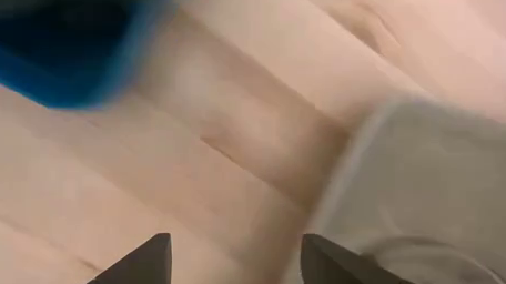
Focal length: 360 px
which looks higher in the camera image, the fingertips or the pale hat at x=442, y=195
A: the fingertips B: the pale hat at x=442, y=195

B

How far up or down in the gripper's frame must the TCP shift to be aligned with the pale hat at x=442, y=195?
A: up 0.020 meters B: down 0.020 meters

B

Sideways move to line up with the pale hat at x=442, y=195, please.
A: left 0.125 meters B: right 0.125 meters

B

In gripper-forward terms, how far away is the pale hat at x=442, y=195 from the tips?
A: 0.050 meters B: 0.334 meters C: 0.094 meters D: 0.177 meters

C

